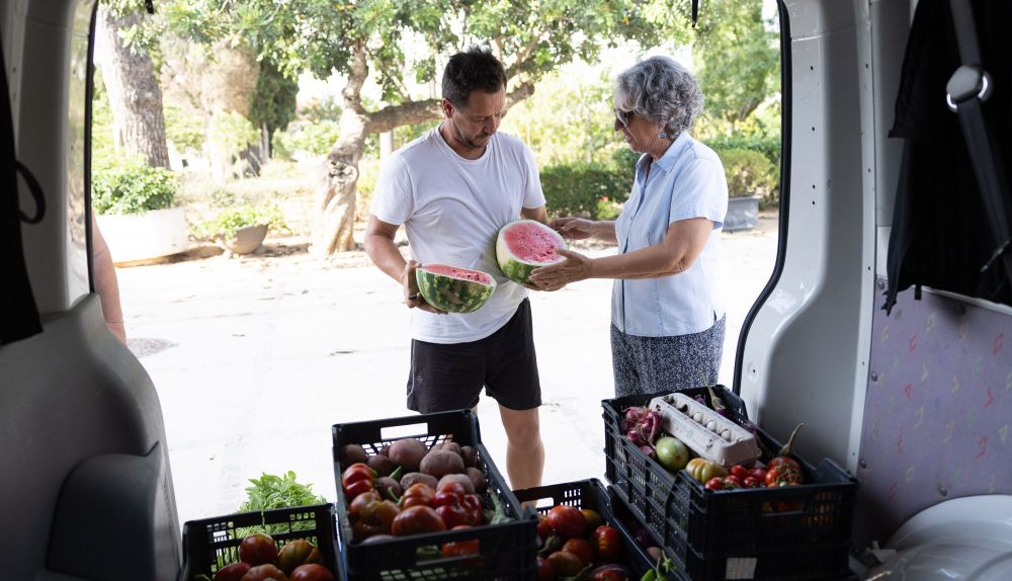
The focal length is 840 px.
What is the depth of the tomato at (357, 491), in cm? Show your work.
Opposite edges: (344, 493), (375, 487)
Real size ~ 8.2 cm
Apparent size = sqrt((375 - 344)**2 + (493 - 487)**2) = 32 px
Distance = focal length * real size / apparent size = 840 * 8.2 / 32 = 215.2 cm
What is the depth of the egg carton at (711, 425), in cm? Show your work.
Opposite edges: (651, 399), (756, 460)
Real size ~ 35.8 cm
Apparent size = sqrt((756 - 651)**2 + (460 - 399)**2) = 121 px
Distance = focal length * real size / apparent size = 840 * 35.8 / 121 = 248.5 cm
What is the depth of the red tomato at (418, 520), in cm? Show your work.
Opposite edges: (390, 529), (444, 522)
Real size ~ 12.9 cm
Apparent size = sqrt((444 - 390)**2 + (529 - 522)**2) = 54 px
Distance = focal length * real size / apparent size = 840 * 12.9 / 54 = 200.7 cm
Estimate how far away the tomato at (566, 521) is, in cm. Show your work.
Opposite edges: (546, 520), (586, 520)
Real size ~ 12.6 cm
Apparent size = 586 - 546 = 40 px
Distance = focal length * real size / apparent size = 840 * 12.6 / 40 = 264.6 cm
